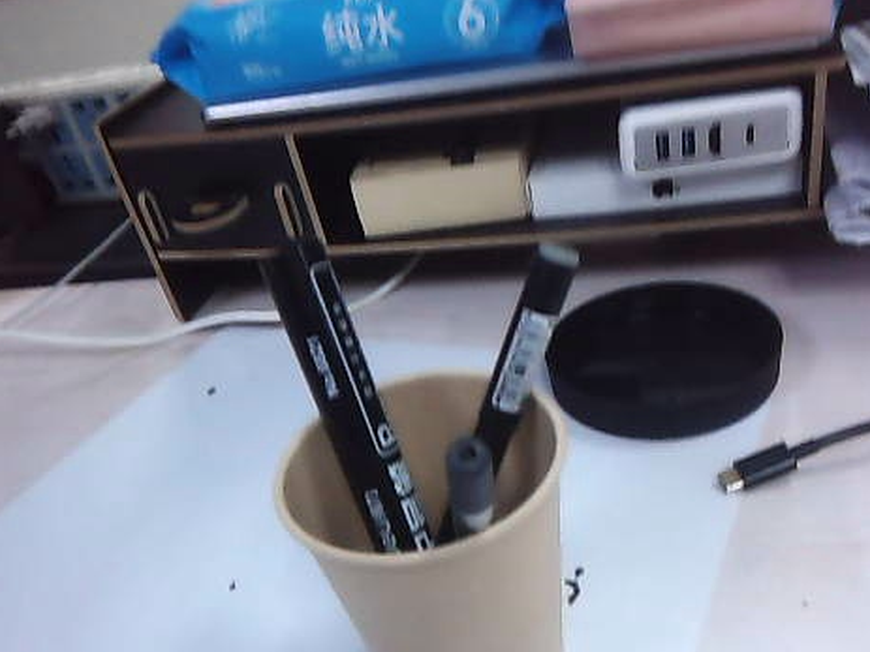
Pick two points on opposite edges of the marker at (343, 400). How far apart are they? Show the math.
Physical size ≈ 1.5 cm
Endpoints: (319, 409), (374, 389)
Size in the image = √((374 - 319)² + (409 - 389)²) = 59 px
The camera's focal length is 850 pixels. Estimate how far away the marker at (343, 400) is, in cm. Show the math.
Distance = focal length × physical size / size in the image = 850 × 1.5 / 59 = 21.6 cm
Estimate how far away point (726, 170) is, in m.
0.391
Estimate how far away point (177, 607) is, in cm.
32.2
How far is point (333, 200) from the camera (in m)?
0.448
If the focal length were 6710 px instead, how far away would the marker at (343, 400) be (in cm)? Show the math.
Distance = focal length × physical size / size in the image = 6710 × 1.5 / 59 = 170.6 cm
